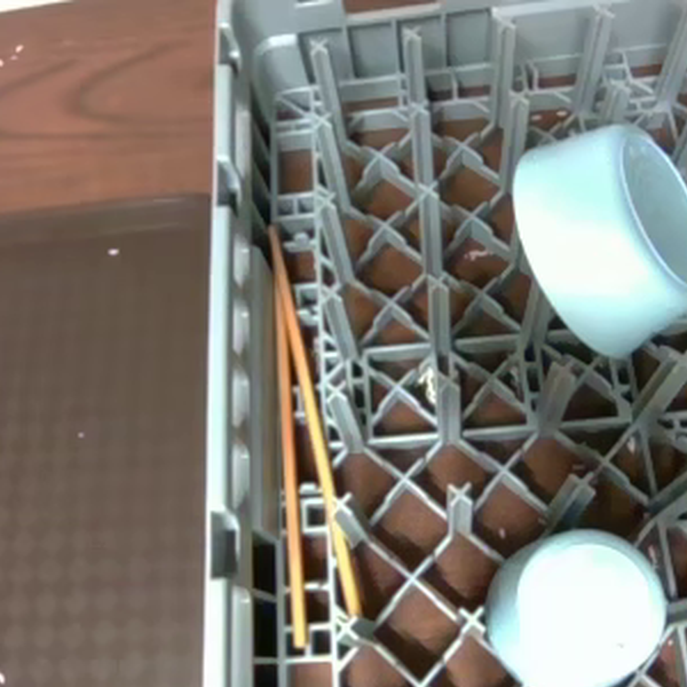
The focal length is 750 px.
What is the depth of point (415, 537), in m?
0.407
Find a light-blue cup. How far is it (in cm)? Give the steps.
Pixel: (573, 605)
Edges: (540, 543), (610, 684)
Span in the image = √((610 - 540)² + (684 - 543)²) = 157 px
Physical span ≈ 5.9 cm
Distance from the camera = focal length · physical span / span in the image = 750 · 5.9 / 157 = 28.2 cm
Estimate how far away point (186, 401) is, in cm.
45.1
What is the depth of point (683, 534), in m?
0.383
